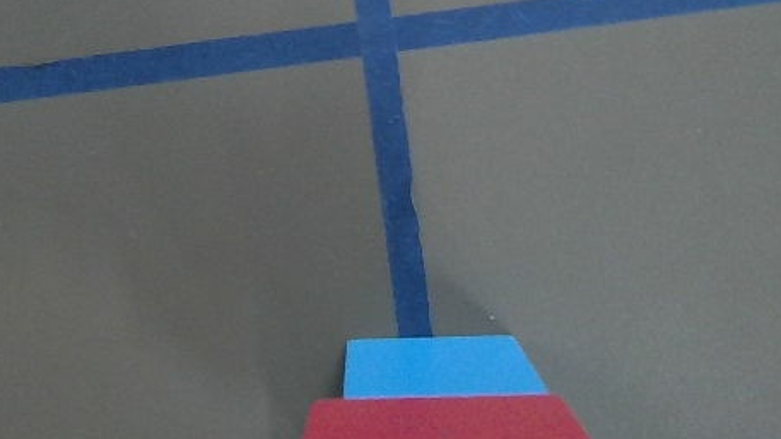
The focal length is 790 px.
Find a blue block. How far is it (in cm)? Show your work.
Position in the image: (373, 364)
Opposite edges: (345, 368), (529, 364)
Size in pixels = √((529 - 345)² + (368 - 364)²) = 184 px
Physical size ≈ 4.6 cm
Depth = focal length × physical size / size in pixels = 790 × 4.6 / 184 = 19.7 cm
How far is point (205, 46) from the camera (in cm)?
22.2
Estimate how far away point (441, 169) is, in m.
0.225
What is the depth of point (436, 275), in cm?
22.5
